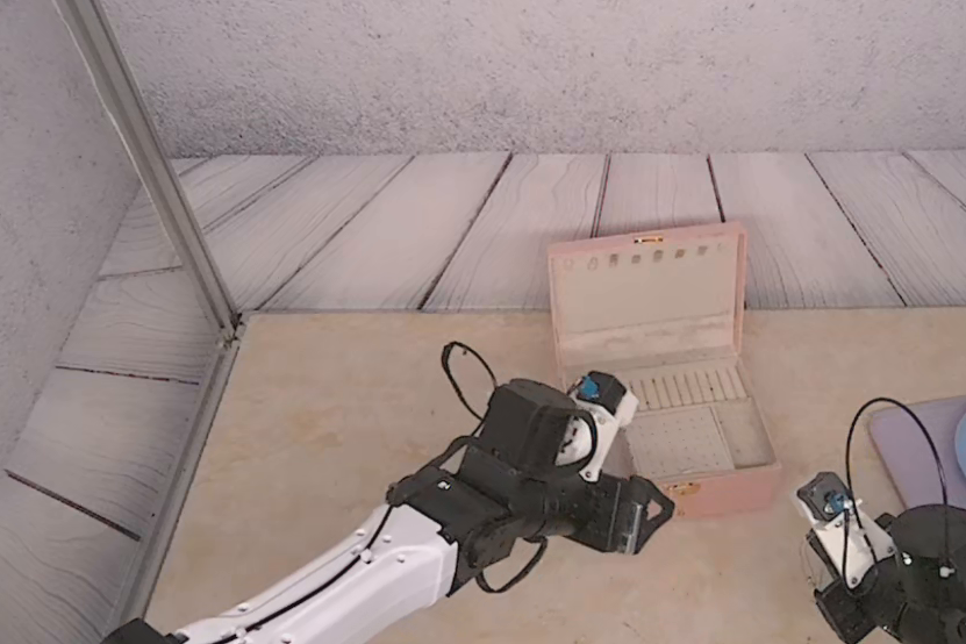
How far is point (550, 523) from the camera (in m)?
0.71
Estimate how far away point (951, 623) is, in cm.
60.1
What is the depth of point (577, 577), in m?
0.97
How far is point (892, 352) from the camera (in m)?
1.19
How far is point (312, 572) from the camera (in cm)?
53.0
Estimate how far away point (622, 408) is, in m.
0.77
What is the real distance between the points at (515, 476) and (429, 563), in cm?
10.6
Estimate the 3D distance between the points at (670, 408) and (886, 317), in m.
0.40
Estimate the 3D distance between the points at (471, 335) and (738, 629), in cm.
54.3
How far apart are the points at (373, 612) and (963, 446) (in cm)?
78.3
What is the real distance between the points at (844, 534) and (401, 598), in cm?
33.3
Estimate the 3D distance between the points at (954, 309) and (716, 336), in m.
0.41
